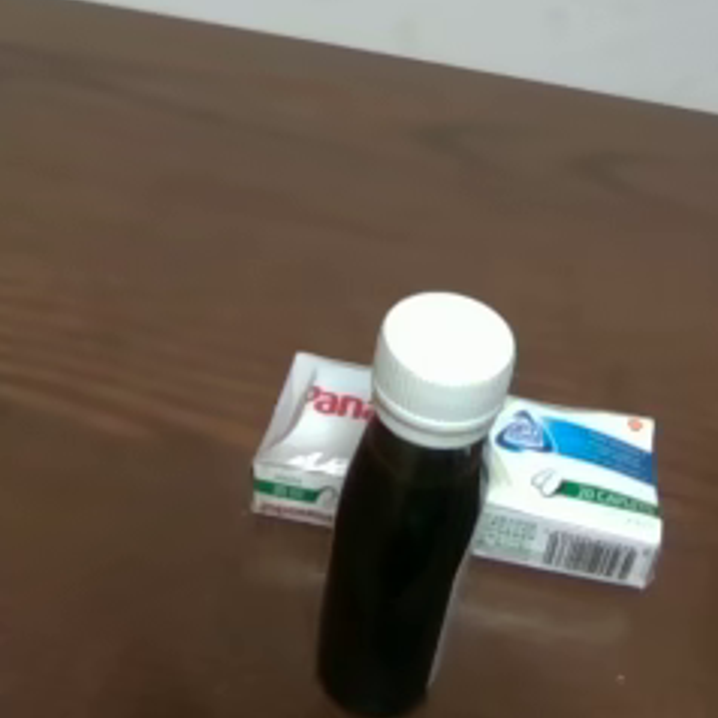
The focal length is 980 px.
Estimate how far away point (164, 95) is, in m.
0.536
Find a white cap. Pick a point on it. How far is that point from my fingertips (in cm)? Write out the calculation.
Where the fingertips would meet: pixel (392, 573), depth ≈ 9.5 cm
White cap: pixel (441, 369), depth ≈ 20.4 cm
Ahead = object depth − fingertip depth = 20.4 − 9.5 = 10.9 cm
Right of the fingertips ≈ 0.9 cm
Down from the fingertips ≈ -0.4 cm
Straight-line distance = √(ahead² + right² + down²) = √(10.9² + 0.9² + (-0.4)²) = 10.9 cm
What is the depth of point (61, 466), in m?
0.310
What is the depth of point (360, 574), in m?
0.226
